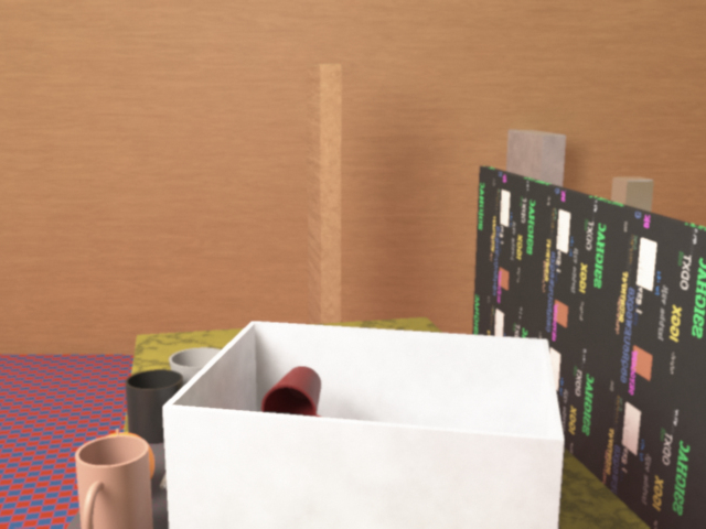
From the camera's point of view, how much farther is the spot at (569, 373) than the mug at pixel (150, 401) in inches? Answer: 8.8 inches
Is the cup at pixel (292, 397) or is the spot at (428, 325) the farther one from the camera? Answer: the spot at (428, 325)
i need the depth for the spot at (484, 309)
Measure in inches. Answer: 66.0 inches
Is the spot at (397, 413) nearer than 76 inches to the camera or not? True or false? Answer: true
